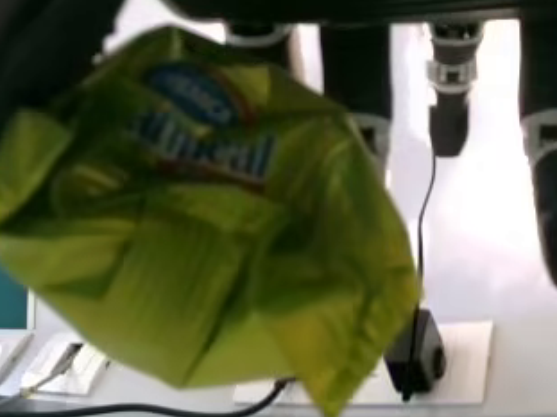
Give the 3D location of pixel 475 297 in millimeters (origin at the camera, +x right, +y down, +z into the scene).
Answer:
(171, 80, 570)

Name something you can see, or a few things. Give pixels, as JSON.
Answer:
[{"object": "packet", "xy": [212, 226]}]

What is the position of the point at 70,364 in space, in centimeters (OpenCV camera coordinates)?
(-22.7, 16.6, 70.9)

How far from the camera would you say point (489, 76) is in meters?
0.608

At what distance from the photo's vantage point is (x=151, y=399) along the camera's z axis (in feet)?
2.028

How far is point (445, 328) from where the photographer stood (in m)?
0.543

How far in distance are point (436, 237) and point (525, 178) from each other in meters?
0.098

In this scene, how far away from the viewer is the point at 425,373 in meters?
0.469

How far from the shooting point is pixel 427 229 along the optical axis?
0.607 meters

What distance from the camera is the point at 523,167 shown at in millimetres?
577

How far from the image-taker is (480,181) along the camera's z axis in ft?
1.942

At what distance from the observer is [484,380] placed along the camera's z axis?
1.579 ft
